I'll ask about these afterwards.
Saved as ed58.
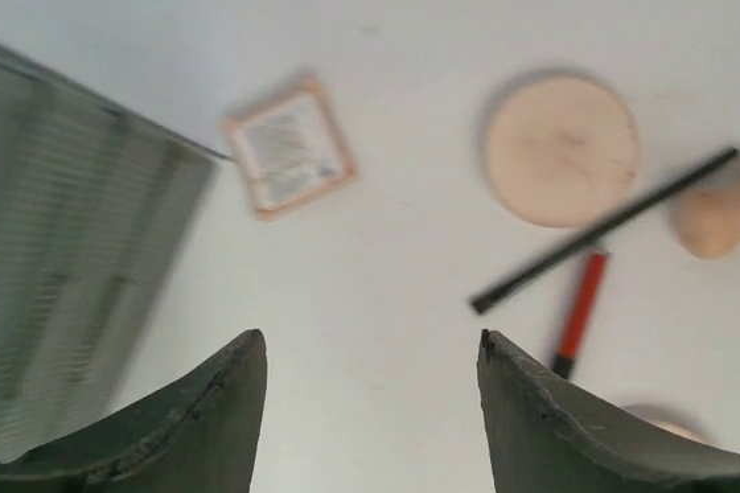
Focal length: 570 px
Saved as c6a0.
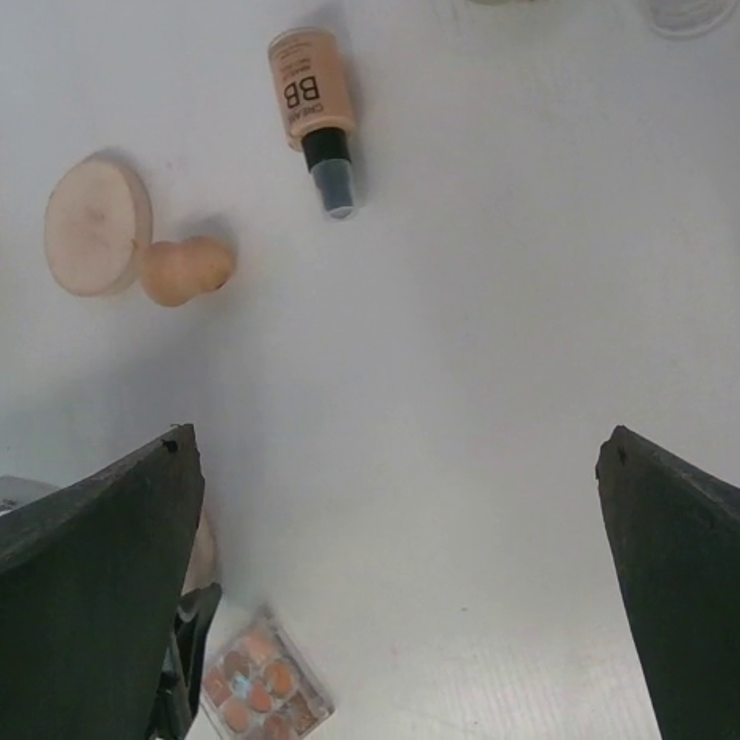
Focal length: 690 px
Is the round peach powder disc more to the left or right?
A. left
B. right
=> A
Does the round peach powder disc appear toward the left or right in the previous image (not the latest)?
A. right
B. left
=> A
